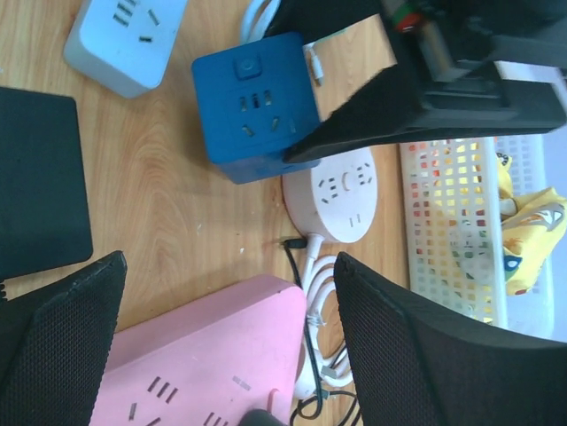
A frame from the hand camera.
What displacement of the white power strip at <123, 35>, in camera-frame left/right, up/down and forward/back, would make it coincide with the black adapter at <8, 130>? Measure in cm.
left 3.1 centimeters; down 5.4 centimeters; back 3.9 centimeters

For the black adapter to end up at the pink triangular power strip at <201, 364>, does it shift right or left?
right

vertically in the picture, does the black adapter go down or up to reach the pink triangular power strip at <201, 364>?
down

